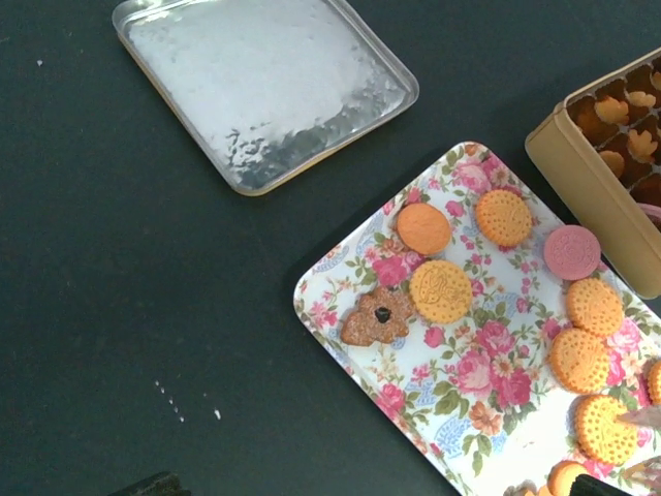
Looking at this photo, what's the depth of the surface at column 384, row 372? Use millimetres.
303 mm.
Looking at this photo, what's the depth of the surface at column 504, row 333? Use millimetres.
324 mm.
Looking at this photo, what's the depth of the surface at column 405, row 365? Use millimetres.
306 mm.
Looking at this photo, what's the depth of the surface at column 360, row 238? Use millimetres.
329 mm.
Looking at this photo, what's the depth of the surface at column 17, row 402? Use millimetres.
271 mm.
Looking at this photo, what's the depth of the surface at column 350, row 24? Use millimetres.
404 mm.
